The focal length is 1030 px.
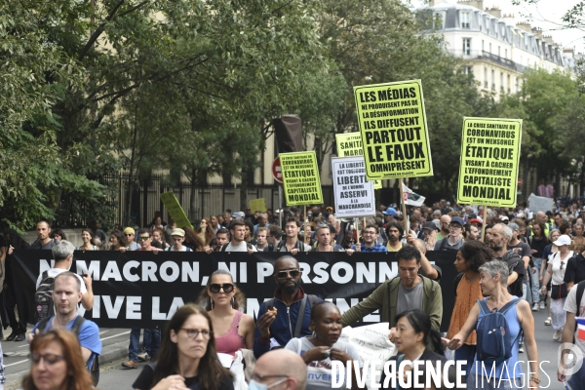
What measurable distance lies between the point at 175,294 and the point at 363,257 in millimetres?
2128

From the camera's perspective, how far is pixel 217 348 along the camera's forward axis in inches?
250

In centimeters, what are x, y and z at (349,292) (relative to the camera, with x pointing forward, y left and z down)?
(1080, -60, 103)

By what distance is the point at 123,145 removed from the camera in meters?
26.1

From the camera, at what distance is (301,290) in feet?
23.1

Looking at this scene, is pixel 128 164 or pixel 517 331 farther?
pixel 128 164

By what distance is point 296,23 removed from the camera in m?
18.5

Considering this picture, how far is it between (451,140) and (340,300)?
4292cm

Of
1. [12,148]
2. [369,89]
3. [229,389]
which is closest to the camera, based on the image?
[229,389]

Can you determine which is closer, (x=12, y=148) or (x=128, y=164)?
(x=12, y=148)

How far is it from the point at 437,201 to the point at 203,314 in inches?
2297

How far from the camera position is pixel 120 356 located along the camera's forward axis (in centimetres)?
1291

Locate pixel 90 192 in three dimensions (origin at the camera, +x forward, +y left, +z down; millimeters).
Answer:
(20688, 4079, -49)

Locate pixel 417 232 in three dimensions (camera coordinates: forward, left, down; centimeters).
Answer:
(1977, -241, 72)

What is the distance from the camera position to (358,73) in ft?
129

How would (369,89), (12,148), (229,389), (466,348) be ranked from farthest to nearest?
(12,148) → (369,89) → (466,348) → (229,389)

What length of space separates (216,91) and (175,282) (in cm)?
929

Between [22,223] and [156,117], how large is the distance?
13.5 ft

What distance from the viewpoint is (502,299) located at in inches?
268

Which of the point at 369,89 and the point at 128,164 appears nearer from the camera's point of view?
the point at 369,89

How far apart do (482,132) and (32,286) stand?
18.7ft

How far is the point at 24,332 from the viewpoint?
1412 centimetres

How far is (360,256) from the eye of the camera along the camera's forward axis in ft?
35.1
